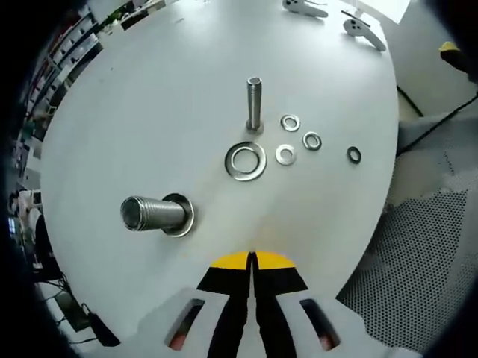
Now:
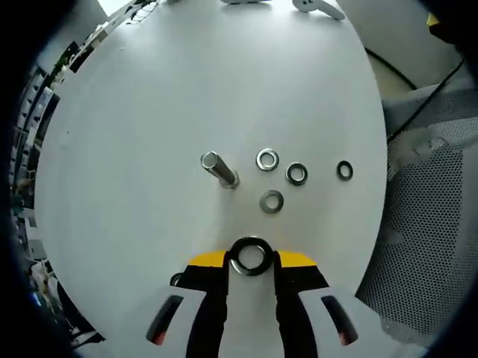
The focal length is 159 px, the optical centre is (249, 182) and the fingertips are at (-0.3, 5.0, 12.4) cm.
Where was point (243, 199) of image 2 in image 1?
[260, 145]
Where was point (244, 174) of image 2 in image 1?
[268, 127]
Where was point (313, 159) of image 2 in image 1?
[329, 135]
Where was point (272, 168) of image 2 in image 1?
[292, 130]
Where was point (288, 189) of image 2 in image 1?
[302, 151]
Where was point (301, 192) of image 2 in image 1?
[312, 158]
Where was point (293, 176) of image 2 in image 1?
[309, 141]
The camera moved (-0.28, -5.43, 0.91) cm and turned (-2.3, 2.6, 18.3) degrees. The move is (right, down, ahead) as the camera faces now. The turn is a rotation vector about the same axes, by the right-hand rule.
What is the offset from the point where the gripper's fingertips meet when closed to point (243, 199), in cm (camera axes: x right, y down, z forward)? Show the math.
Same point in image 1: (260, 145)
Lens distortion: small
With the camera's turn undone = (260, 145) rotated by (2.3, -2.6, -18.3) degrees = (240, 138)
Shift in y = 138 - 199 = -61 px
Pixels from centre = 138 - 182 = -44 px
Depth = (focal length * move down - pixels from centre * move ahead) / shift = (159 * (-5.43) - (-44) * 0.91) / (-61) = (-863.37 - (-40.04)) / (-61) = -823.33 / (-61) = 13.5 cm
Right of the camera = (x - centre x) * depth / focal length = (243 - 249) * 13.5 / 159 = -0.5 cm
Down from the camera = (y - centre y) * depth / focal length = (199 - 182) * 13.5 / 159 = 1.4 cm
Offset = (right, down, depth) - fingertips = (-0.5, 1.4, 13.5) - (-0.3, 5.0, 12.4) = (-0.2, -3.6, 1.1) cm
Between the fingers? no
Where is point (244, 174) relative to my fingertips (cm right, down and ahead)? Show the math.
Same point in image 1: (268, 127)
Lens distortion: small
With the camera's turn undone = (268, 127) rotated by (2.3, -2.6, -18.3) degrees = (242, 118)
Shift in y = 118 - 174 = -56 px
Pixels from centre = 118 - 182 = -64 px
Depth = (focal length * move down - pixels from centre * move ahead) / shift = (159 * (-5.43) - (-64) * 0.91) / (-56) = (-863.37 - (-58.24)) / (-56) = -805.13 / (-56) = 14.4 cm
Right of the camera = (x - centre x) * depth / focal length = (244 - 249) * 14.4 / 159 = -0.5 cm
Down from the camera = (y - centre y) * depth / focal length = (174 - 182) * 14.4 / 159 = -0.7 cm
Offset = (right, down, depth) - fingertips = (-0.5, -0.7, 14.4) - (-0.3, 5.0, 12.4) = (-0.2, -5.7, 2.0) cm
Between the fingers? no
